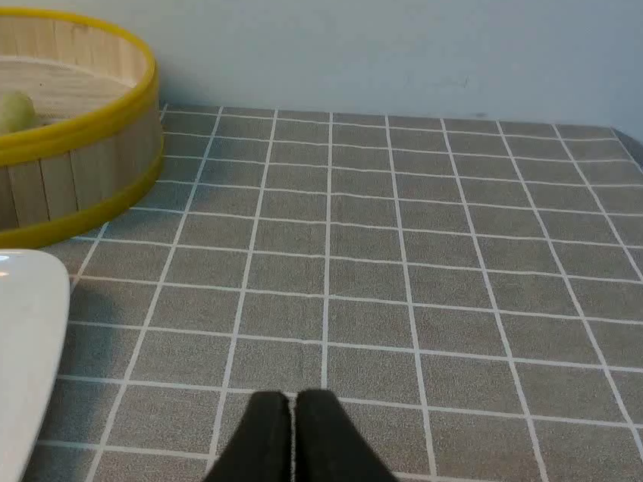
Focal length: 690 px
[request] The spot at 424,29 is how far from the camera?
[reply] 21.5 inches
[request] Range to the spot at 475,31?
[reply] 21.5 inches
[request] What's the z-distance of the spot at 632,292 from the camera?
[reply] 15.5 inches
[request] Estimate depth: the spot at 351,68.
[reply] 22.3 inches
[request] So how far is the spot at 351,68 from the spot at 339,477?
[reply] 20.1 inches
